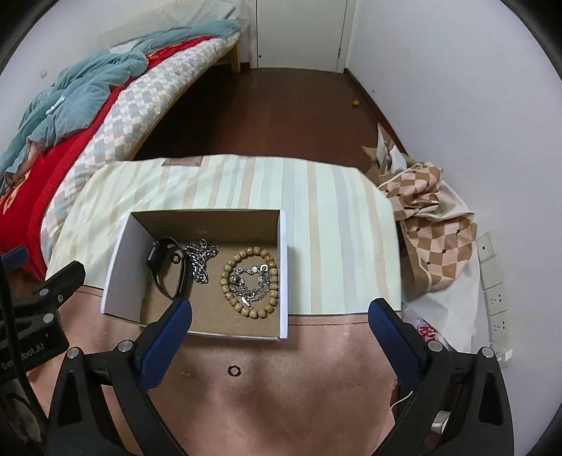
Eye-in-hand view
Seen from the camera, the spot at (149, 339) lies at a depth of 6.7 centimeters.
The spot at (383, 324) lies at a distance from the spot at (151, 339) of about 10.0 centimeters.
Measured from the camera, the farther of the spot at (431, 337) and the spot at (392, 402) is the spot at (431, 337).
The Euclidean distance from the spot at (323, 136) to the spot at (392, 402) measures 119.5 centimeters.
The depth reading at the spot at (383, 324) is 8.6 centimeters.
